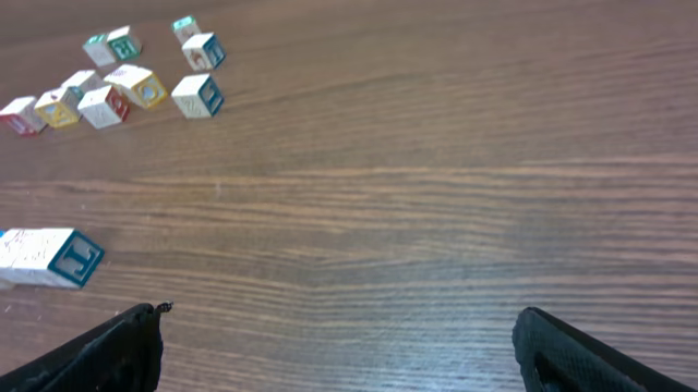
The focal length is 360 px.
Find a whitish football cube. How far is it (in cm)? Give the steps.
Pixel: (197, 97)
Edges: (186, 78), (210, 117)
Size in the image = sqrt((210 - 186)**2 + (117 - 78)**2) = 46 px
Actual size ~ 4.4 cm
Depth = focal length * actual size / size in the image = 360 * 4.4 / 46 = 34.4 cm
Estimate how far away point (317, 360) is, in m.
0.18
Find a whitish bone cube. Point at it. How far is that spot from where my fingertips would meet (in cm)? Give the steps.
Where the fingertips would meet: pixel (345, 324), depth ~ 9.5 cm
Whitish bone cube: pixel (49, 256), depth ~ 22.5 cm
Ahead = object depth - fingertip depth = 22.5 - 9.5 = 13.0 cm
Right of the fingertips ~ -19.0 cm
Down from the fingertips ~ 0.5 cm
Total distance = sqrt(ahead**2 + right**2 + down**2) = sqrt(13.0**2 + (-19.0)**2 + 0.5**2) = 23.0 cm
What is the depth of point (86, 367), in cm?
6.8
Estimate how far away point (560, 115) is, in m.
0.25
